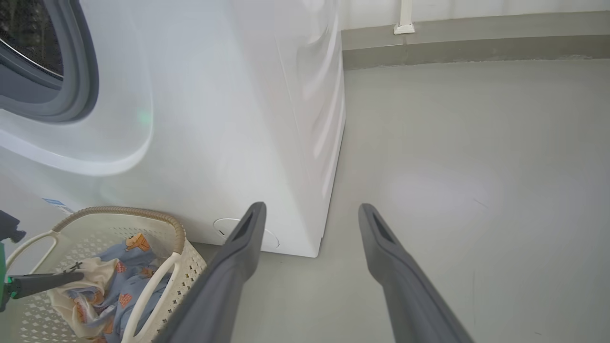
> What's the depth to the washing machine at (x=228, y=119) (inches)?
Around 7.8 in.
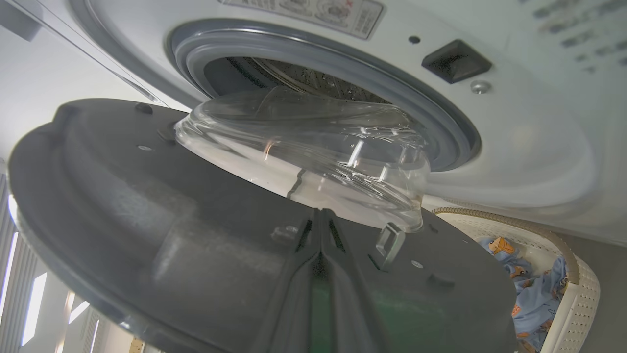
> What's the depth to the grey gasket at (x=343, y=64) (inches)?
Around 5.2 in.
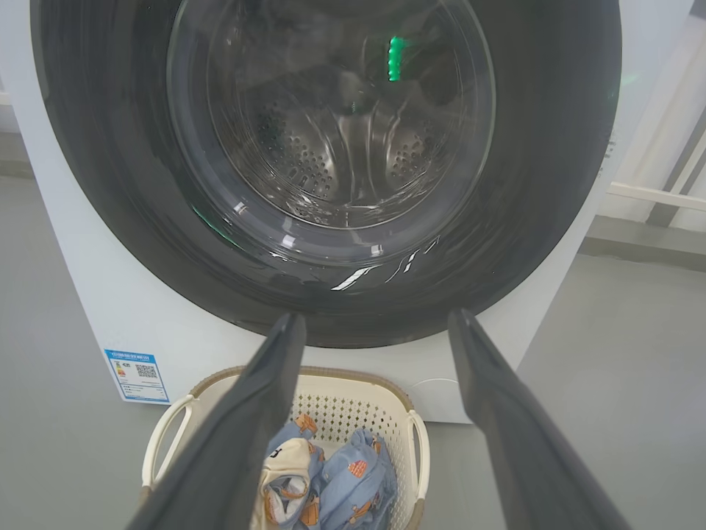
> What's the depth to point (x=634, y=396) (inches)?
Around 27.0 in.
